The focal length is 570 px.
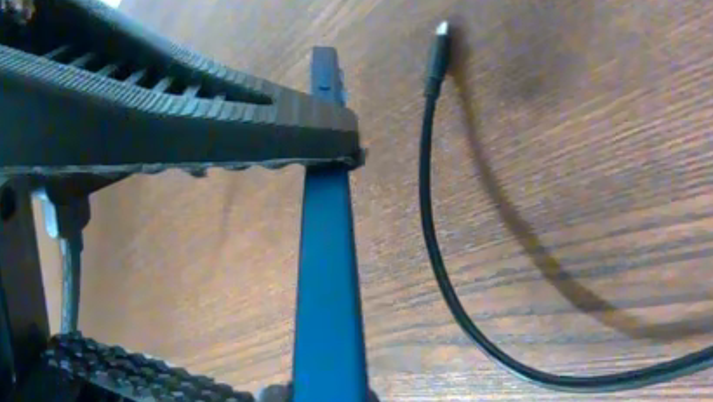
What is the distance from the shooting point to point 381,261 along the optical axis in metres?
0.264

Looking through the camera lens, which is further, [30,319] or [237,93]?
[30,319]

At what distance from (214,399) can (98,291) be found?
0.602 meters

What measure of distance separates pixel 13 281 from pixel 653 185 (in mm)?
177

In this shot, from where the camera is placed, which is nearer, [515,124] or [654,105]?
[654,105]

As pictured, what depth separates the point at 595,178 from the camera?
0.184 m

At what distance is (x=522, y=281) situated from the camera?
0.670ft

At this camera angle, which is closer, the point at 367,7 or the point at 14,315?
the point at 14,315

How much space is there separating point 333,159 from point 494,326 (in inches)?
5.38

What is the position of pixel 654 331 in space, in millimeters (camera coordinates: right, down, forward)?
(88, 38, 168)

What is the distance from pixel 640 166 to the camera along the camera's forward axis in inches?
6.81

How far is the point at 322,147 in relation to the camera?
9.5 centimetres

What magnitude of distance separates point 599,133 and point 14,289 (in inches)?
6.84

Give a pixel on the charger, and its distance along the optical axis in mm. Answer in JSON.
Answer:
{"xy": [439, 54], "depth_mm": 231}

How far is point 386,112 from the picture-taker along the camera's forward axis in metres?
0.263

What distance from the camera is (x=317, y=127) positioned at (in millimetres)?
93

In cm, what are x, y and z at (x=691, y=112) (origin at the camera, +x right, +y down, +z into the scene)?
(9.4, -2.5, 16.2)

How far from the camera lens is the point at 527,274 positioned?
203 millimetres
